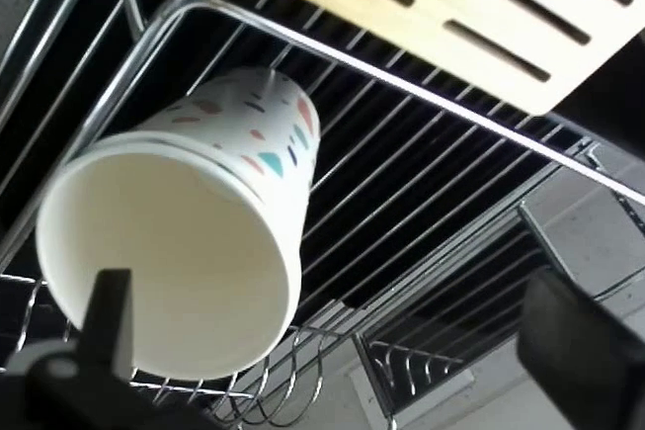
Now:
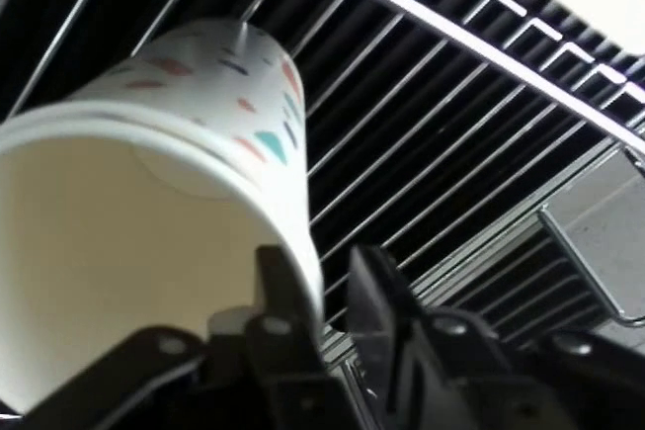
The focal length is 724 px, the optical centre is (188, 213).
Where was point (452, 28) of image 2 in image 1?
[414, 88]
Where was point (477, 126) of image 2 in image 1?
[460, 140]
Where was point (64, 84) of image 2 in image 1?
[133, 115]
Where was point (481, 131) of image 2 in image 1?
[464, 144]
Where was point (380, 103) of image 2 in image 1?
[381, 124]
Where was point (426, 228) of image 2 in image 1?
[421, 222]
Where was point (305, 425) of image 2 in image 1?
on the gripper
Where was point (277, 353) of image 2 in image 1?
on the gripper
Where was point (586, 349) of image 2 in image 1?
on the gripper
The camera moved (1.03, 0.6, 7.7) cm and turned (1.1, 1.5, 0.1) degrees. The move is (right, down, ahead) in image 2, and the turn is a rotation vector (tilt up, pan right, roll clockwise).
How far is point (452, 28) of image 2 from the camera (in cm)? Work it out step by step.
Match in image 1: (414, 88)
Lens distortion: small
Corrected for the turn = (414, 88) rotated by (-1.1, -1.5, -0.1) degrees = (392, 103)
Shift in y = 103 - 28 = 75 px
Pixels from centre = 103 - 213 = -110 px
Depth = (focal length * move down - pixels from centre * move ahead) / shift = (724 * 0.6 - (-110) * 7.7) / 75 = (434.4 - (-847)) / 75 = 1281.4 / 75 = 17.1 cm
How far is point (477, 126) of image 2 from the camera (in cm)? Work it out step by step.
Match in image 1: (460, 140)
Lens distortion: small
Corrected for the turn = (460, 140) rotated by (-1.1, -1.5, -0.1) degrees = (438, 154)
Shift in x = 438 - 477 = -39 px
Pixels from centre = 438 - 188 = 250 px
Depth = (focal length * move right - pixels from centre * move ahead) / shift = (724 * 1.03 - 250 * 7.7) / (-39) = (745.72 - 1925) / (-39) = -1179.28 / (-39) = 30.2 cm
